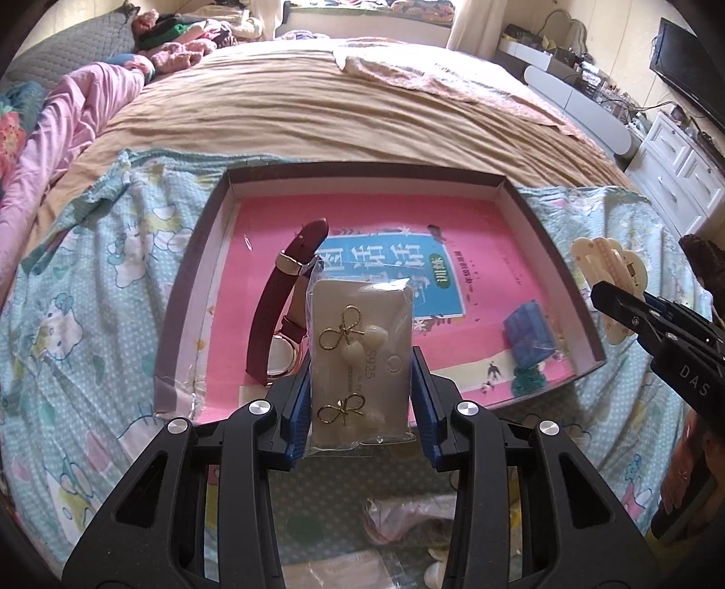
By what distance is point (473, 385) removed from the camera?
17.1cm

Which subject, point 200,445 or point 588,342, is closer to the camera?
point 200,445

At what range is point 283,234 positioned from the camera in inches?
9.15

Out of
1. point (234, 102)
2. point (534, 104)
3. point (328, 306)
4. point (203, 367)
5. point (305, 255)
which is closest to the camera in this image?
point (328, 306)

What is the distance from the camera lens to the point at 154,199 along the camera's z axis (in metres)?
0.250

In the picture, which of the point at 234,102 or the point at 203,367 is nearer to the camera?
the point at 203,367

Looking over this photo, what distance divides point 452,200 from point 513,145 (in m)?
0.269

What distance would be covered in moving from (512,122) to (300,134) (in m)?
0.456

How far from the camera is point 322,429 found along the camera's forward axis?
0.313ft

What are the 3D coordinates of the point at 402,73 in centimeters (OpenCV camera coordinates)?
(9.9, -53.3, 53.4)

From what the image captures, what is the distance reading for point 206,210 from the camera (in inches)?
7.77

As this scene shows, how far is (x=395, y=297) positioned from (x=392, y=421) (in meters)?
0.049

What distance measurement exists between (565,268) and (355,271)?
0.183m

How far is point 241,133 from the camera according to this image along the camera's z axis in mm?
344

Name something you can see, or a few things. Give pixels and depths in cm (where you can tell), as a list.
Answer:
- small blue box (530, 335): 16.8 cm
- burgundy wristwatch (280, 327)
- box tray (521, 226): 25.2 cm

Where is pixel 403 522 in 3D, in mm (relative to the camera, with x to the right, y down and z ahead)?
(21, 122, 107)

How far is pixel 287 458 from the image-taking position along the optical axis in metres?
0.063

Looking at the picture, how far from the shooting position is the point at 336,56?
2.219 feet
